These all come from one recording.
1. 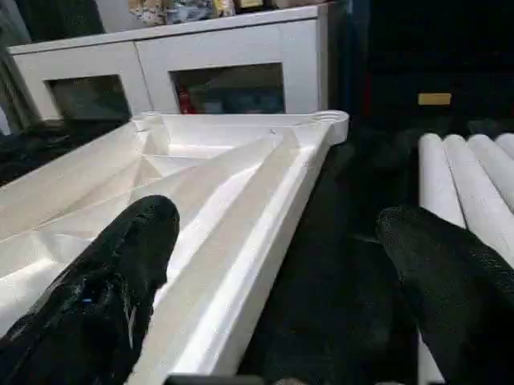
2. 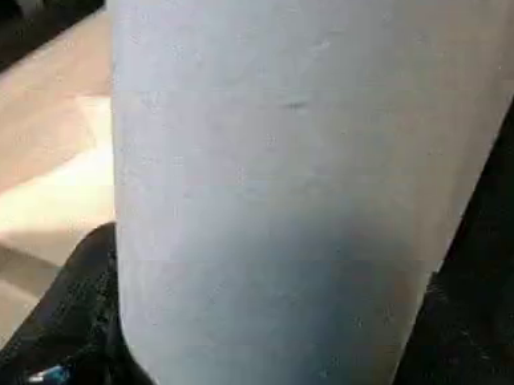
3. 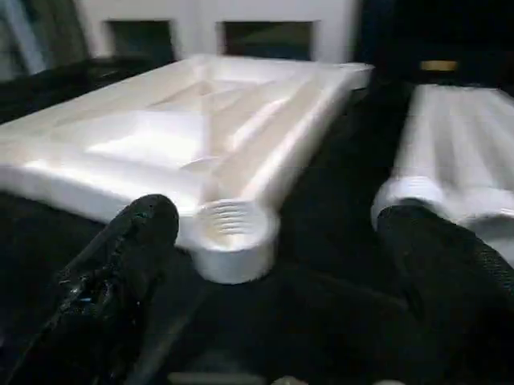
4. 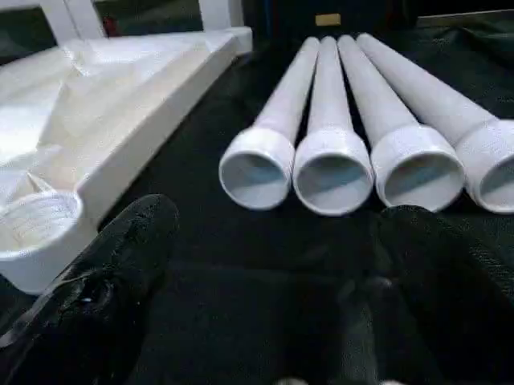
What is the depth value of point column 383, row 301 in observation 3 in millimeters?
210 millimetres
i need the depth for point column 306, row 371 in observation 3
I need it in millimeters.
175 millimetres
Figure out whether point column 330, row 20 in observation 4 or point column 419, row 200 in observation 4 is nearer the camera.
point column 419, row 200 in observation 4
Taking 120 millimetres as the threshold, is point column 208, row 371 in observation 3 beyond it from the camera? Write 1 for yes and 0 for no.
1
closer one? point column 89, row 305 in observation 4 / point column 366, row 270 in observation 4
point column 89, row 305 in observation 4
